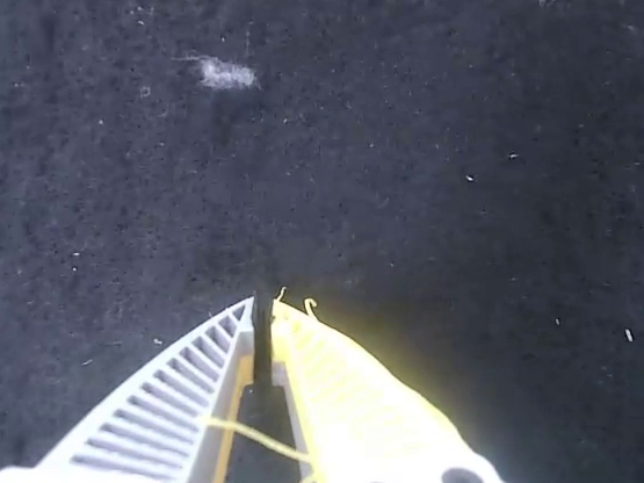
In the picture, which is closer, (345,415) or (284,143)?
(345,415)

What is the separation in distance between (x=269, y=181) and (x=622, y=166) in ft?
0.300

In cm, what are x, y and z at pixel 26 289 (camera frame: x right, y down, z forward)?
(-7.4, 1.2, 13.2)

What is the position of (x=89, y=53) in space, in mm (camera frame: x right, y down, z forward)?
(-60, -48, 135)

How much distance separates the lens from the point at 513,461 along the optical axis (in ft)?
0.441

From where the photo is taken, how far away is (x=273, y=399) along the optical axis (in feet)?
0.415

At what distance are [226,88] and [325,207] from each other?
0.040 m

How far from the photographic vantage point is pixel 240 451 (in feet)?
0.413

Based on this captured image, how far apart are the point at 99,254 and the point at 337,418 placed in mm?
77

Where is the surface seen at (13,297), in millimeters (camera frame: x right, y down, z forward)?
(-77, 14, 132)

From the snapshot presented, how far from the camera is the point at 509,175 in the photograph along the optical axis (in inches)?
5.41

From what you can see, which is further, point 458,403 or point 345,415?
point 458,403

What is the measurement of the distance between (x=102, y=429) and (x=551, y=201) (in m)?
0.115

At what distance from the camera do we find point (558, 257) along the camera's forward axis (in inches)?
5.39

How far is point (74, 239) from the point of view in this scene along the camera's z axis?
5.25 inches

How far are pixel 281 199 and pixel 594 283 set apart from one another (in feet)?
0.272

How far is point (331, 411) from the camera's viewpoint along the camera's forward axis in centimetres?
9.2

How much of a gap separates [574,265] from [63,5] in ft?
0.486

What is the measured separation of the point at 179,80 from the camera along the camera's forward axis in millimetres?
136

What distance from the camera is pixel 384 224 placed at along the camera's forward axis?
5.34 inches

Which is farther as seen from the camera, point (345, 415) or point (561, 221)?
point (561, 221)
